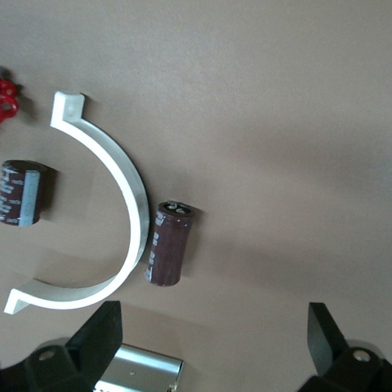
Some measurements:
Q: remaining TCP advance to the dark brown electrolytic capacitor located at (170, 242)?
A: Approx. 3in.
Q: How far does the white curved clip located at (139, 209) sit from the gripper fingertips?
A: 5in from the fingertips.
Q: gap between jaw tips and the metal power supply located at (139, 371)?
A: 7in away.
